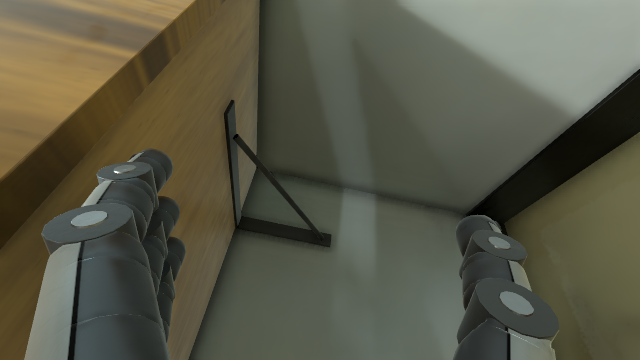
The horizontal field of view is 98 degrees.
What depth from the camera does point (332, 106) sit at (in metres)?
0.506

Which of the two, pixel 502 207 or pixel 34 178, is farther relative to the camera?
pixel 502 207

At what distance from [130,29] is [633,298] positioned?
0.689 metres

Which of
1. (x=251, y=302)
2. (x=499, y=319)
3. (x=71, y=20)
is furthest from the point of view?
(x=251, y=302)

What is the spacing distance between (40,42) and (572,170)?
29.44 inches

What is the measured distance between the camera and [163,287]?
11.1cm

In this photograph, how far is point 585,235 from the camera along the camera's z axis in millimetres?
509

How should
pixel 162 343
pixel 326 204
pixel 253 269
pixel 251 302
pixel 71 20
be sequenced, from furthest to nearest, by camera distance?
pixel 326 204
pixel 253 269
pixel 251 302
pixel 71 20
pixel 162 343

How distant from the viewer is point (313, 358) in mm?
459

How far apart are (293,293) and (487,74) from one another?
490mm

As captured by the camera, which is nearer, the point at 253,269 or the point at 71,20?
the point at 71,20

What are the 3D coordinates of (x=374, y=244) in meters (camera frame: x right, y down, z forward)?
(0.120, 0.141, 0.609)

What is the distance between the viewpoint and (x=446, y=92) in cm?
45.7

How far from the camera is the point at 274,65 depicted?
458mm

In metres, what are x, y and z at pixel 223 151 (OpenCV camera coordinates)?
(-0.128, -0.038, 0.369)

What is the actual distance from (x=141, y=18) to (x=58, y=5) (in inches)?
1.53

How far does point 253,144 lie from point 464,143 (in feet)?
1.364

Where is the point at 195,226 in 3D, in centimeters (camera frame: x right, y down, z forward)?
(-14.5, 5.4, 32.3)

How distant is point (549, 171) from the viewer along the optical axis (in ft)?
1.811

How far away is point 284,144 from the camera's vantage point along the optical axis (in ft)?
1.959

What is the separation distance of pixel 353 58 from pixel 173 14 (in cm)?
31.9

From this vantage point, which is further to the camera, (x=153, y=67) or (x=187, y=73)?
(x=187, y=73)

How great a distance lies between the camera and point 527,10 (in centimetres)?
35.6
